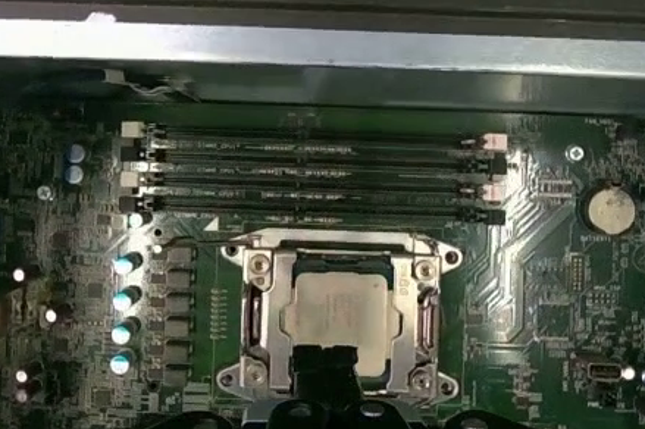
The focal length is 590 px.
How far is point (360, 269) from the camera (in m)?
0.24
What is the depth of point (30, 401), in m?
0.25
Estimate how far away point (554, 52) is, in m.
0.10
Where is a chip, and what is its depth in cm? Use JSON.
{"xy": [335, 318], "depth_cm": 24.1}
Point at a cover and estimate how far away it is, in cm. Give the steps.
Location: (262, 304)
Opposite edges: (239, 313), (440, 320)
Size in pixels = √((440 − 239)² + (320 − 313)²) = 201 px
Real size ≈ 8.4 cm
Distance = focal length × real size / size in pixels = 590 × 8.4 / 201 = 24.7 cm
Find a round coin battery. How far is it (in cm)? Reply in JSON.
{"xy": [611, 210], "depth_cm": 24.4}
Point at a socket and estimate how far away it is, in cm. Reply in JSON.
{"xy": [450, 257], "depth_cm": 25.0}
